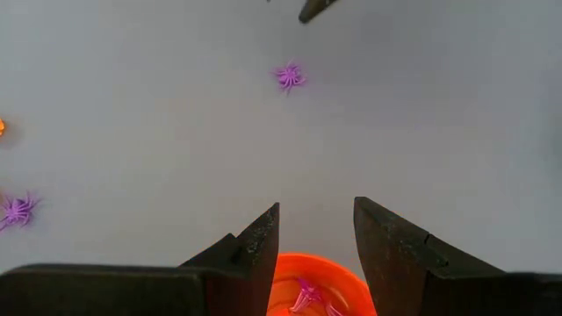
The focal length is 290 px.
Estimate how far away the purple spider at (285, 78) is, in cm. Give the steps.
Physical size ~ 2.3 cm
Opposite edges: (278, 82), (300, 71)
Size in the image = sqrt((300 - 278)**2 + (82 - 71)**2) = 25 px
Distance from the camera = focal length * physical size / size in the image = 290 * 2.3 / 25 = 26.7 cm
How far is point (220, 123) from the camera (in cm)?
24.3
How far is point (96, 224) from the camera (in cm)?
21.9
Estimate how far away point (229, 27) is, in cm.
27.5
